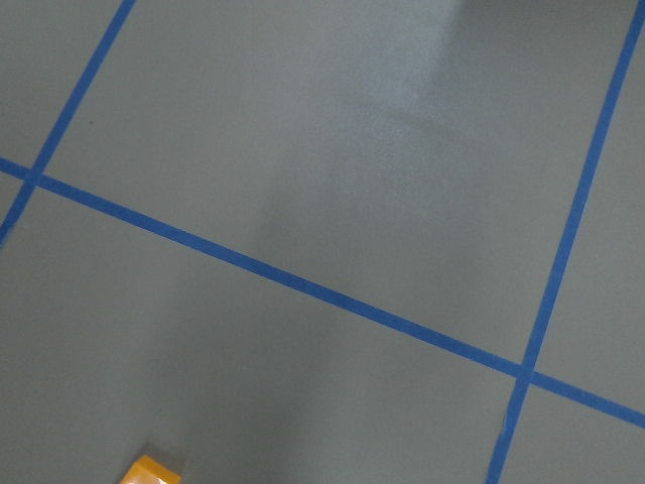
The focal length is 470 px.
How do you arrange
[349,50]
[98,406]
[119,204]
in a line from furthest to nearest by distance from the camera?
[349,50]
[119,204]
[98,406]

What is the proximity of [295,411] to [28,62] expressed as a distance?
34.6 centimetres

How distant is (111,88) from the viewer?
37.1cm

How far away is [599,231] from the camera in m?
0.364

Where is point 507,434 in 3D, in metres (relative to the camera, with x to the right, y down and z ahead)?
(0.133, 0.141, 0.338)

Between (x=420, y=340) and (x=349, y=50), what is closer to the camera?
(x=420, y=340)

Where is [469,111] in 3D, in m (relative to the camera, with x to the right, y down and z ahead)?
(0.118, -0.104, 0.377)

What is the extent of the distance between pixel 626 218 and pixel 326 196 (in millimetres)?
237

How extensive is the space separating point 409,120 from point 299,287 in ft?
0.524

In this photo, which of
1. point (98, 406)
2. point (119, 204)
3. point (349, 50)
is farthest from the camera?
point (349, 50)

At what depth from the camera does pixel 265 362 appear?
0.342 metres

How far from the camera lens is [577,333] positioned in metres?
0.351

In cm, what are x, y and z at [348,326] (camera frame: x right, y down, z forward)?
(1.8, 6.4, 34.7)

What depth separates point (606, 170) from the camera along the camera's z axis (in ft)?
1.221

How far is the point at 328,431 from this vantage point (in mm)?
335

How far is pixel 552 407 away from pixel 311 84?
308 mm

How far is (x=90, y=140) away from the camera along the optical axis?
1.194ft

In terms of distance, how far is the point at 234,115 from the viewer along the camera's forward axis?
1.215 feet

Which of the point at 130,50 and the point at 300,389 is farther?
the point at 130,50

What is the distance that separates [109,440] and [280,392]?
125 millimetres

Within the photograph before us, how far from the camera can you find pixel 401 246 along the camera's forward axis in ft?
1.174

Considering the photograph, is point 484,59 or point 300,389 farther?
point 484,59

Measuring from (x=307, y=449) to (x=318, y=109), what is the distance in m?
0.258
